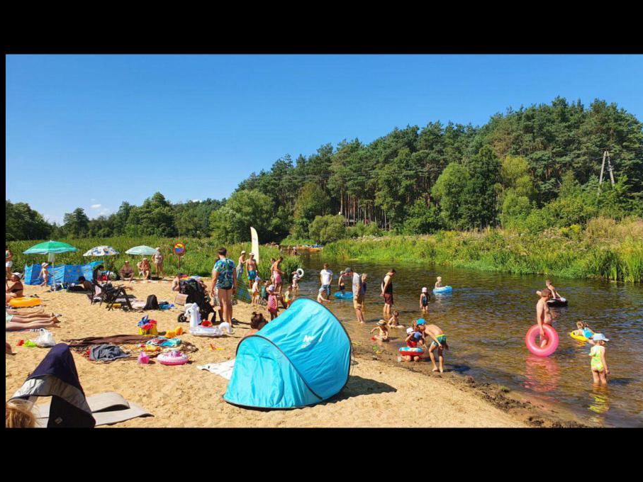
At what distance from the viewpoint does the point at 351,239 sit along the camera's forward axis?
50604 millimetres

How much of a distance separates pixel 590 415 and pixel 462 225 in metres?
44.2

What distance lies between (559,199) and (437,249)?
57.8ft

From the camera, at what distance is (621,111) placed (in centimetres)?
5344

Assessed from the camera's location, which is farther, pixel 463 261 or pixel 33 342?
pixel 463 261

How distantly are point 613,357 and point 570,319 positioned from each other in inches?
160

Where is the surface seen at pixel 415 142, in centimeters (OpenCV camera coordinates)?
(1641, -1720, 7089)

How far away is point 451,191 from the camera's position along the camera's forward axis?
5039 centimetres

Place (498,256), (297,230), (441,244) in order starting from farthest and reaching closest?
(297,230) → (441,244) → (498,256)

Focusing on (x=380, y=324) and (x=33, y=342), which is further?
(x=380, y=324)

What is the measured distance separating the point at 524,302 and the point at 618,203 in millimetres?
28570

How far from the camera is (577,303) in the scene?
16035mm

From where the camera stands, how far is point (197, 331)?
10.3 m

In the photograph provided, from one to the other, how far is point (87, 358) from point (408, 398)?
6.22 meters

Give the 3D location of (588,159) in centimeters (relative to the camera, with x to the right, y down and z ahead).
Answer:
(3489, -1072, 5260)

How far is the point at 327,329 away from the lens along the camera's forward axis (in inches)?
275

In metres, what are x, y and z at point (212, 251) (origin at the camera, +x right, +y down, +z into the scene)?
(-7.30, 0.74, 27.27)

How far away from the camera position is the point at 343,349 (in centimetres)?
700

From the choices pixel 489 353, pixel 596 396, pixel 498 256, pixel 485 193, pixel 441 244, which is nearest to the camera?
pixel 596 396

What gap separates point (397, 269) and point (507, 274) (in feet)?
25.2

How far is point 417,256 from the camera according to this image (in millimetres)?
36623

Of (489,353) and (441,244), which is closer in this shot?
(489,353)

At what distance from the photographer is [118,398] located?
19.5 ft
